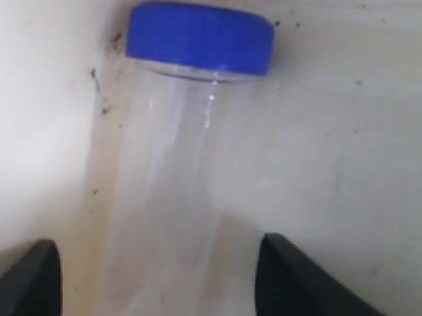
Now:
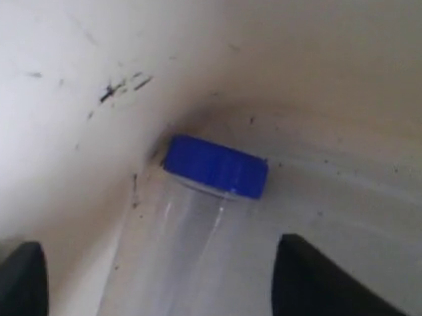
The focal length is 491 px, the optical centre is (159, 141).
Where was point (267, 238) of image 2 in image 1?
[282, 128]
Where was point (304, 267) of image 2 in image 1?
on the gripper
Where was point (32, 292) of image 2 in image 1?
on the gripper
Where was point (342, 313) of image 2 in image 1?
on the gripper
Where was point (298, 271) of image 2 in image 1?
on the gripper
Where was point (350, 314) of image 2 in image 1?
on the gripper
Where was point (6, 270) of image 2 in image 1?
on the gripper
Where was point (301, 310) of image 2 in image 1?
on the gripper
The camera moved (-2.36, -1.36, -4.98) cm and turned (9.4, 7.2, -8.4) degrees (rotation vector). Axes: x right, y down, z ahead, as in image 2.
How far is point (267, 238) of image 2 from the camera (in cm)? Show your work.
In image 1: (282, 128)
Lens distortion: small
Without the rotation = (282, 128) rotated by (-9.4, -7.2, 8.4) degrees = (214, 222)
Shift in x = 214 - 267 = -53 px
Pixels from centre = 214 - 159 = 55 px
Depth = (focal length × move right - pixels from centre × move ahead) / shift = (491 × (-2.36) - 55 × (-4.98)) / (-53) = (-1158.76 - (-273.9)) / (-53) = -884.86 / (-53) = 16.7 cm
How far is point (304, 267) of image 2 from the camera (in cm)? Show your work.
In image 1: it moves with the camera, so can't triangulate
Estimated depth ≈ 10.2 cm
